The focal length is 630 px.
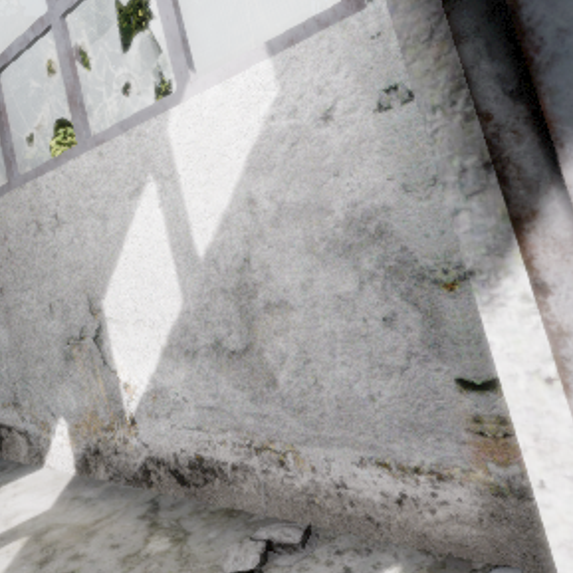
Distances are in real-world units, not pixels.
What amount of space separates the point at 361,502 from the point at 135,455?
202cm

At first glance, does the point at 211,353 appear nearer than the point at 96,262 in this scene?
Yes

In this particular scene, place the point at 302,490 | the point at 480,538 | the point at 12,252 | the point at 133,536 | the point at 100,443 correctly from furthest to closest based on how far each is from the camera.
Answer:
the point at 12,252
the point at 100,443
the point at 133,536
the point at 302,490
the point at 480,538

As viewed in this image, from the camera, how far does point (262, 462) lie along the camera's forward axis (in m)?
4.18

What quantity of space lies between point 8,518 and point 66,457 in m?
0.87

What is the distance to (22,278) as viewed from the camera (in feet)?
18.9

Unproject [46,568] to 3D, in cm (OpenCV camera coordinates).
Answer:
(-150, 168, 405)

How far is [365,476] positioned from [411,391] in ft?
1.96

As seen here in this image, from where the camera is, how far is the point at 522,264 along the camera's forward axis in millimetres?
1054

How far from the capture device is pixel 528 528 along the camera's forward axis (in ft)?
10.6

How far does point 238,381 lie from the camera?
4.16 m

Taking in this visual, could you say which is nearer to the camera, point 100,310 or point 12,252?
point 100,310

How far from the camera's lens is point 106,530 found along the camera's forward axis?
4447 millimetres

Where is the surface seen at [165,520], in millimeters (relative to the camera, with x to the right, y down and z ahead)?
(-838, 1488, 4441)

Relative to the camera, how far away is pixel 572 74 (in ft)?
2.84

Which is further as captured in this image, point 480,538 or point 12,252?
point 12,252

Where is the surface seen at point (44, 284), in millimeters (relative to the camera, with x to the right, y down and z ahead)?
(-2184, -11, 5503)

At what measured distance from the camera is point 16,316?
596cm

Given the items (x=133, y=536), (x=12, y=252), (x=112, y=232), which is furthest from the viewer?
(x=12, y=252)

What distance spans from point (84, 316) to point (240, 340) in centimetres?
176

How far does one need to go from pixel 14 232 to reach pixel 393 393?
392 centimetres

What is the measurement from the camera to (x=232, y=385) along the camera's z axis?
420 cm

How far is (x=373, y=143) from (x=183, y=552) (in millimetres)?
2562
